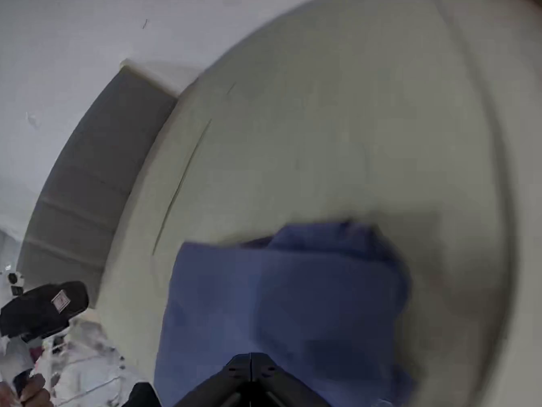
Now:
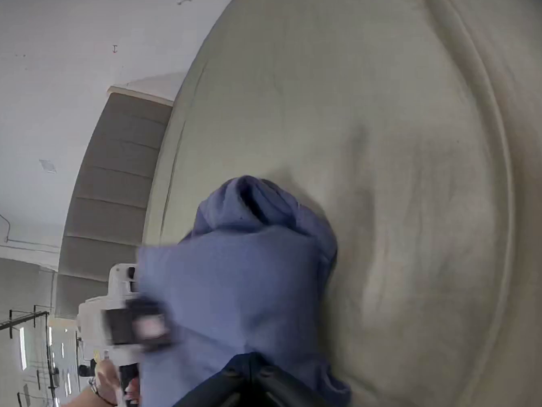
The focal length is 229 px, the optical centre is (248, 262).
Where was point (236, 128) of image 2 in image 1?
[304, 157]
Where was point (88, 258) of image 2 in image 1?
[58, 232]
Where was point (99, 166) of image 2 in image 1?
[92, 137]
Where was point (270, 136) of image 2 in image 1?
[354, 185]
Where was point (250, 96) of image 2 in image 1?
[324, 134]
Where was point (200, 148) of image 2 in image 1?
[240, 157]
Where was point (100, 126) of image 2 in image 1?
[103, 96]
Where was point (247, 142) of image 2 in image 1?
[323, 178]
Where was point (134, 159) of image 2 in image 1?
[128, 140]
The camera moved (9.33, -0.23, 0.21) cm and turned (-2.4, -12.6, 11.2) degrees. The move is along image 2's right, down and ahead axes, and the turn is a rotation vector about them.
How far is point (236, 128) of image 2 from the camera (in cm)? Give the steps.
Same point in image 1: (304, 157)
Lens distortion: too large to triangulate
Estimated depth ≈ 19.9 cm
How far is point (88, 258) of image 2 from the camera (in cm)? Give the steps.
Same point in image 1: (58, 232)
Lens distortion: too large to triangulate
Estimated depth ≈ 78.3 cm
